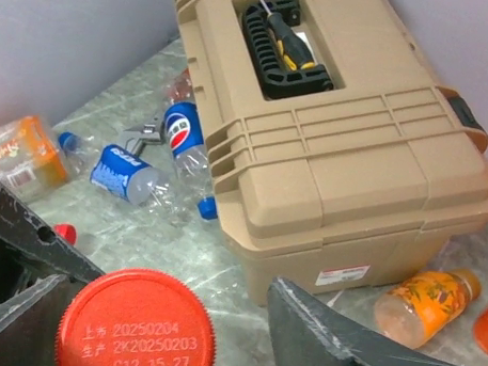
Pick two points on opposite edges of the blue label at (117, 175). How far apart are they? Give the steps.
Actual span: about 6.0 cm
Endpoints: (109, 191), (129, 153)
Span in the image = sqrt((129 - 109)^2 + (191 - 153)^2) = 43 px
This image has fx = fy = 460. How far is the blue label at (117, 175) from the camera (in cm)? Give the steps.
Distance from the camera = focal length * actual span / span in the image = 460 * 6.0 / 43 = 64.2 cm
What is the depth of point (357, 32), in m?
0.475
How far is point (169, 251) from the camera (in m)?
0.611
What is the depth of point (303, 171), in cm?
39.0
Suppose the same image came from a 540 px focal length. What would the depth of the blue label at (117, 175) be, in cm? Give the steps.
Distance from the camera = focal length * actual span / span in the image = 540 * 6.0 / 43 = 75.3 cm
